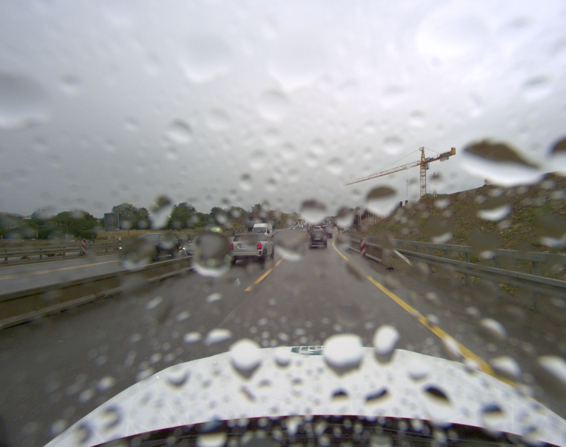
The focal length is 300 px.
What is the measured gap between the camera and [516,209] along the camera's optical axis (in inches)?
629

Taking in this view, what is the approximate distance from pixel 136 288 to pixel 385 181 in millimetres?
12608

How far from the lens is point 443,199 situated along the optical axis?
100ft

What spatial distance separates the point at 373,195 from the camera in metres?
16.1

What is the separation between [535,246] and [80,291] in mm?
15018

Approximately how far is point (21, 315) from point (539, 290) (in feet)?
30.1

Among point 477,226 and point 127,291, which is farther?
point 477,226

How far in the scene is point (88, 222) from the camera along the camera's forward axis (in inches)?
936

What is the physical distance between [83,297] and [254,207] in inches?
329

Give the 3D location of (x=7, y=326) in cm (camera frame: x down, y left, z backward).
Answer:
(172, 459, -551)

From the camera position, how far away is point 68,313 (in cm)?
677

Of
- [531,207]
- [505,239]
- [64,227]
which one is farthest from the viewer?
[64,227]

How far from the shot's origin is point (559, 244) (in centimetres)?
975

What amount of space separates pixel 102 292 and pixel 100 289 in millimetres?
83

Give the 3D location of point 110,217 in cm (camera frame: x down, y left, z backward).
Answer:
(-45, 1474, -2777)

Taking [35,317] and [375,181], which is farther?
[375,181]

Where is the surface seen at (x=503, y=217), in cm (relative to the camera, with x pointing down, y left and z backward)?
(-35, -1246, -1578)

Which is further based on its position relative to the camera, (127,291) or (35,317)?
(127,291)

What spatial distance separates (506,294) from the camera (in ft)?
23.7

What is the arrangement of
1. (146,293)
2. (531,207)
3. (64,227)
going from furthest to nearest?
(64,227)
(531,207)
(146,293)

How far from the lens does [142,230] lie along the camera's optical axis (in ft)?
60.2

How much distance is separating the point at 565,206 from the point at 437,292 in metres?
10.6

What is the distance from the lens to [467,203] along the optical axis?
23.0 m
